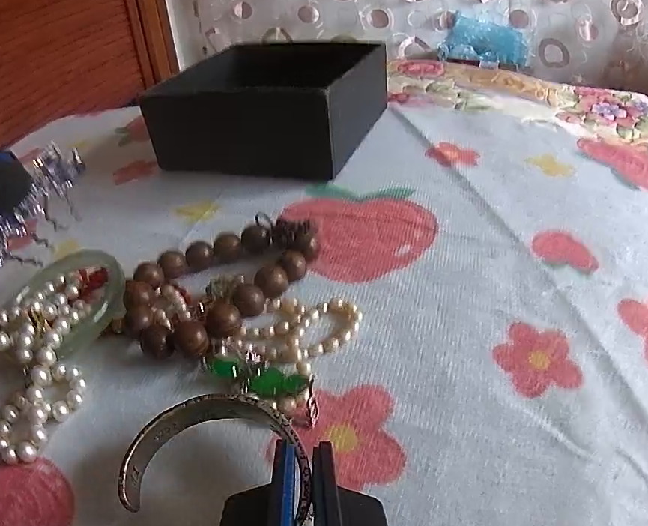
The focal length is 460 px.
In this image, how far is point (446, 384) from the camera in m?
0.153

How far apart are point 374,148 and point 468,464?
0.217 metres

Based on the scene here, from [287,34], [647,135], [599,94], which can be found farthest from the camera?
[287,34]

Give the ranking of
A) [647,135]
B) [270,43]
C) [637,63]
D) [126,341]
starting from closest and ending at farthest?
[126,341], [270,43], [647,135], [637,63]

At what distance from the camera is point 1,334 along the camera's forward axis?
0.165 metres

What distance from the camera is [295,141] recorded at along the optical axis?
25.2 centimetres

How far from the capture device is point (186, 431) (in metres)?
0.144

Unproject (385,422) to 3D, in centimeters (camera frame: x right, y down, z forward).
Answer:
(2.0, 5.2, 14.3)

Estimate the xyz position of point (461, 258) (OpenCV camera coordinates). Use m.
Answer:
(0.063, -0.003, 0.205)

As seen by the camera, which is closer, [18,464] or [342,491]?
[342,491]

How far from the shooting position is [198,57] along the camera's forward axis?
2.222 meters

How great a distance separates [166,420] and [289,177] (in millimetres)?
171

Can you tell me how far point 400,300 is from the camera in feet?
0.612

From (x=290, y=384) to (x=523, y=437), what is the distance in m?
0.081

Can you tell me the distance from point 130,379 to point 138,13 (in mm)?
1406

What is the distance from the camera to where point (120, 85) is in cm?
120.0

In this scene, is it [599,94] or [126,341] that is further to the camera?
[599,94]

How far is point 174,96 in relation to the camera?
25.7 centimetres

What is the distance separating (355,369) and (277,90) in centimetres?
15.5

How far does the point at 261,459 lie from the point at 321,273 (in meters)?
0.091

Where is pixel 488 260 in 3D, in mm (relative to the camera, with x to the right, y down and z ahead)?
(75, -3, 203)

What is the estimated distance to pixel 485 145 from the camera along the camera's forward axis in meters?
0.297

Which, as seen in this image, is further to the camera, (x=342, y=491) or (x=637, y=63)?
(x=637, y=63)
